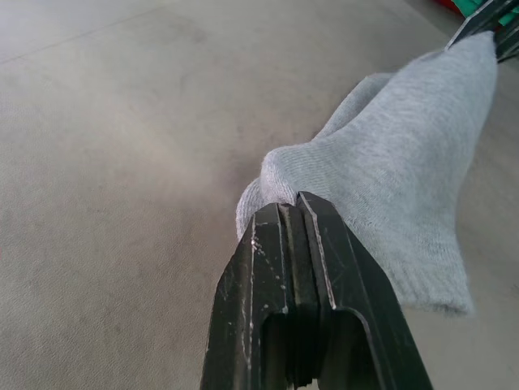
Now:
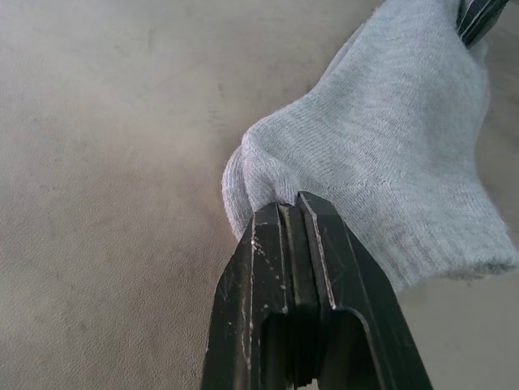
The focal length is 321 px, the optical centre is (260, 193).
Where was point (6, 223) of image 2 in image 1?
[58, 238]
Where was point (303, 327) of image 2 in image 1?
on the gripper
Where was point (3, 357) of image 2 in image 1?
[54, 348]
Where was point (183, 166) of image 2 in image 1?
[205, 198]
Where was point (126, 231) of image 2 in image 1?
[155, 251]
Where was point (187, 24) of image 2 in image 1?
[214, 72]
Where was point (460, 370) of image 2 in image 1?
out of view
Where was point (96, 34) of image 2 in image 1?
[136, 78]
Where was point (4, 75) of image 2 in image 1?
[61, 111]
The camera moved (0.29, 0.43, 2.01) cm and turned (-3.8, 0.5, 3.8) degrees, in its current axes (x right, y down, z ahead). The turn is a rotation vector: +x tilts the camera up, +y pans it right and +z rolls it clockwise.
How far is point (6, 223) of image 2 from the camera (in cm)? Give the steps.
In image 1: (58, 238)
Lens distortion: too large to triangulate
Depth by eye ~ 9.2 cm
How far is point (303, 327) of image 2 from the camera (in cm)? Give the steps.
In image 1: it moves with the camera, so can't triangulate
Depth by eye ~ 5.8 cm
